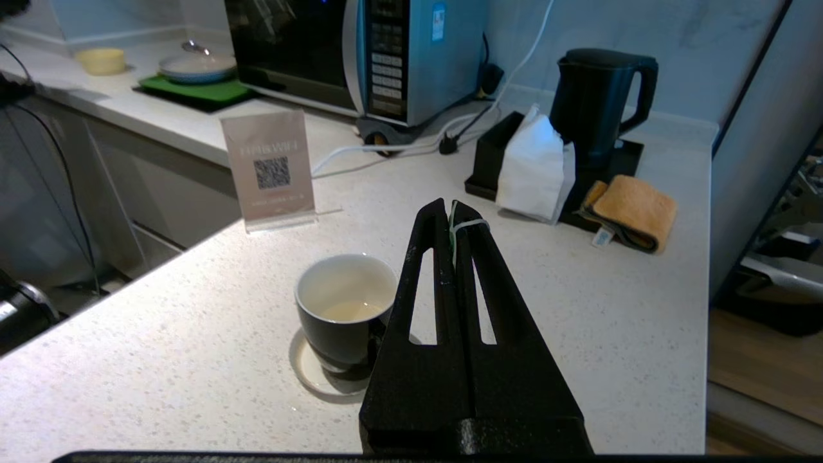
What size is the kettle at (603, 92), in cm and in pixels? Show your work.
True span ≈ 19.9 cm
Endpoints: (592, 168), (610, 50)
Apparent span = √((610 − 592)² + (168 − 50)²) = 119 px
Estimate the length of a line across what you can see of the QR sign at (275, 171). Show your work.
True span ≈ 4.3 cm
Endpoints: (256, 175), (289, 170)
Apparent span = √((289 − 256)² + (175 − 170)²) = 33 px
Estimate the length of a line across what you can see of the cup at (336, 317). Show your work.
True span ≈ 10.6 cm
Endpoints: (322, 367), (356, 254)
Apparent span = √((356 − 322)² + (367 − 254)²) = 118 px
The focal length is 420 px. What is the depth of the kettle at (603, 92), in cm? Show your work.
Depth = focal length × true span / apparent span = 420 × 19.9 / 119 = 70.2 cm
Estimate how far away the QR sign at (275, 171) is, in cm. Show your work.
Depth = focal length × true span / apparent span = 420 × 4.3 / 33 = 54.7 cm
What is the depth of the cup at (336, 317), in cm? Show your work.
Depth = focal length × true span / apparent span = 420 × 10.6 / 118 = 37.7 cm
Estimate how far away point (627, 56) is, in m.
0.70
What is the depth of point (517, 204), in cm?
60.9
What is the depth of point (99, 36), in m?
1.30
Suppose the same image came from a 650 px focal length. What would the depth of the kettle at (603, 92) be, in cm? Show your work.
Depth = focal length × true span / apparent span = 650 × 19.9 / 119 = 108.7 cm
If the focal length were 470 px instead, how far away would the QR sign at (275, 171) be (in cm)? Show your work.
Depth = focal length × true span / apparent span = 470 × 4.3 / 33 = 61.2 cm
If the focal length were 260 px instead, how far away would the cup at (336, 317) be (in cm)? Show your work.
Depth = focal length × true span / apparent span = 260 × 10.6 / 118 = 23.4 cm
